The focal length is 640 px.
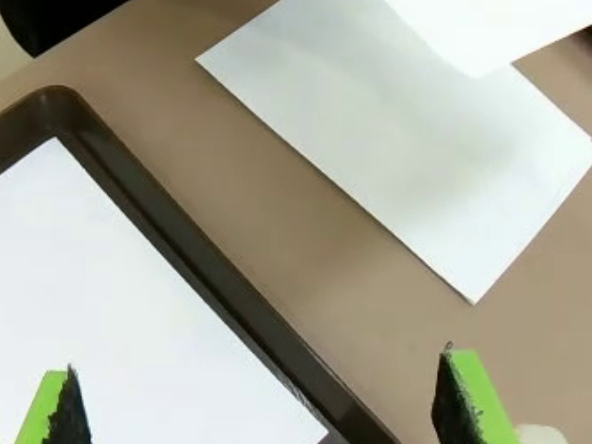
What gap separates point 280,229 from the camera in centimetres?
47.2

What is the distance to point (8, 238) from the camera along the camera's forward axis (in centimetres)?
42.9

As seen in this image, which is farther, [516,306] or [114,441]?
[516,306]

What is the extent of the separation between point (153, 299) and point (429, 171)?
23.9 centimetres

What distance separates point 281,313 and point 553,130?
0.986ft

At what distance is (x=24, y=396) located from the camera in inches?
15.32

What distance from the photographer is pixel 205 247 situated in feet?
1.422

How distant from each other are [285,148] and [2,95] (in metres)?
0.236

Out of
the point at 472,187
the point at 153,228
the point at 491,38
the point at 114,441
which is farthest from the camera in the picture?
the point at 472,187

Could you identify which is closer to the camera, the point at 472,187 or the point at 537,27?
the point at 537,27

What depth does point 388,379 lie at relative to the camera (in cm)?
44.0

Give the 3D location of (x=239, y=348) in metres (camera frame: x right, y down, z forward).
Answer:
(-0.037, 0.086, 0.427)

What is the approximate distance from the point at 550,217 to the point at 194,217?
0.291m

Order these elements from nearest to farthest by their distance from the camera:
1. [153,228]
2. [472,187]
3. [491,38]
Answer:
[491,38] → [153,228] → [472,187]

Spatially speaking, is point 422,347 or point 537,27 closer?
point 537,27

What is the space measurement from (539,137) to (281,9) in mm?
258

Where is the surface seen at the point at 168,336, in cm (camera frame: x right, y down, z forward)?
(-8.5, 7.8, 42.3)

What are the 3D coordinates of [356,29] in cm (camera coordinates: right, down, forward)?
(5.6, -17.2, 55.8)

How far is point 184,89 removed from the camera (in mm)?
507

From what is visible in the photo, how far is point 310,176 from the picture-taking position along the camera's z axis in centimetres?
49.3

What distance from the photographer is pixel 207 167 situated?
483 mm

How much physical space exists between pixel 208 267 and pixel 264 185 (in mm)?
83

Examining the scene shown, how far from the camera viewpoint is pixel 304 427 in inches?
16.28
